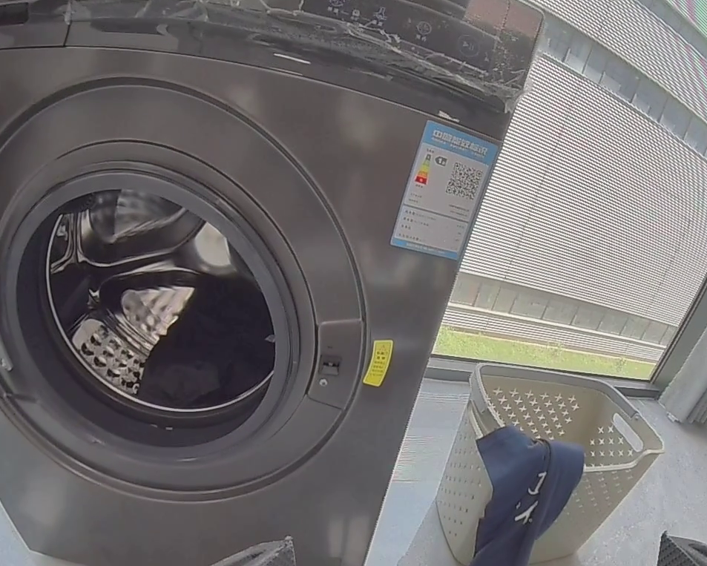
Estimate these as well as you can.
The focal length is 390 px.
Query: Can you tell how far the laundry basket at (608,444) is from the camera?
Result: 663 mm
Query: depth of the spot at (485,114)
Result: 301 mm
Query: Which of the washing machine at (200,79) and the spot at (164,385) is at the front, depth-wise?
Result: the washing machine at (200,79)
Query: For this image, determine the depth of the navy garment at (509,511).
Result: 456 mm
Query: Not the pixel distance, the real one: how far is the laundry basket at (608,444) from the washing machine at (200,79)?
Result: 916 mm
